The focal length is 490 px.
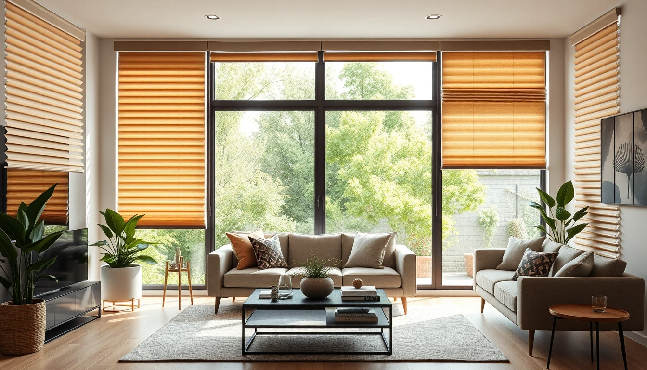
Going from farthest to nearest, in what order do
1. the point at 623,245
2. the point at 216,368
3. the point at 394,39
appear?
the point at 394,39
the point at 623,245
the point at 216,368

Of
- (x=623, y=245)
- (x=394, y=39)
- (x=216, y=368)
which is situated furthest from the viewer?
(x=394, y=39)

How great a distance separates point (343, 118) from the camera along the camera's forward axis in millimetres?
5754

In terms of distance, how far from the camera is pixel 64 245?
4453mm

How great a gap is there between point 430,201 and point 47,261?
12.9 ft

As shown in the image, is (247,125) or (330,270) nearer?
(330,270)

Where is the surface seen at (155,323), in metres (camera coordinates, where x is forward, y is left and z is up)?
(4.57, 1.57, -1.29)

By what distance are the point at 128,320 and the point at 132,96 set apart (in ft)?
8.35

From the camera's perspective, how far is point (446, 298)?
5.59 m

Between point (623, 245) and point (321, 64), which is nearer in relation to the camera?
point (623, 245)

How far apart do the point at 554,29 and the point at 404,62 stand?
1.62 metres

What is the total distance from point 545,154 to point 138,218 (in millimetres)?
4552

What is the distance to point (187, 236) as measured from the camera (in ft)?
18.9

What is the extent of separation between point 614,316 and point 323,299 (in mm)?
1998

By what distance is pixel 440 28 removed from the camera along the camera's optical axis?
523 cm

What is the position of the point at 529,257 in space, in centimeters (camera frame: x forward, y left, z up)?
(430, -181, -63)

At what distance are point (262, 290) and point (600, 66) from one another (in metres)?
3.88

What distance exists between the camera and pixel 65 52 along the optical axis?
15.9 ft

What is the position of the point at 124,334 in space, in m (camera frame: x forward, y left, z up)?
(4.20, 1.70, -1.28)

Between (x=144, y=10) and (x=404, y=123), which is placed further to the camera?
(x=404, y=123)

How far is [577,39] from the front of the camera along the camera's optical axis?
515cm

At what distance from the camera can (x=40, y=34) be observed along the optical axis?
446 cm

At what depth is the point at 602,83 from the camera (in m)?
4.75
